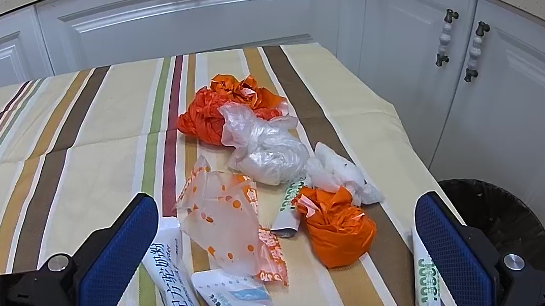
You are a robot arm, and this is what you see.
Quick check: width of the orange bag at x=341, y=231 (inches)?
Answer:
1.5
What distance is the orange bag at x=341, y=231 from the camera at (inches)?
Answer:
7.1
